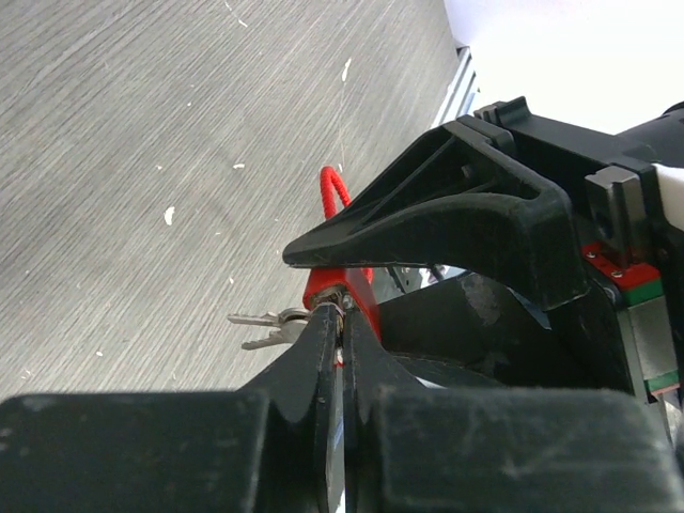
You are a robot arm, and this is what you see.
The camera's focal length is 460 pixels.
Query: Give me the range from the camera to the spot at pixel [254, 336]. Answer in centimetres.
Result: About 32.6 cm.
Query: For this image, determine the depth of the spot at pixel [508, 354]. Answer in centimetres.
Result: The spot at pixel [508, 354] sits about 14.3 cm away.
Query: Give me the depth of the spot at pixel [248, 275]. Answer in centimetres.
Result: The spot at pixel [248, 275] sits about 32.0 cm away.
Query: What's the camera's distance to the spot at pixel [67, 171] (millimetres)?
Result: 218 mm from the camera.
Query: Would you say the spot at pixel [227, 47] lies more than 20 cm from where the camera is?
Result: yes
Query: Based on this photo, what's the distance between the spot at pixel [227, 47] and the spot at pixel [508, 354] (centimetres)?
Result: It's about 26.0 cm.
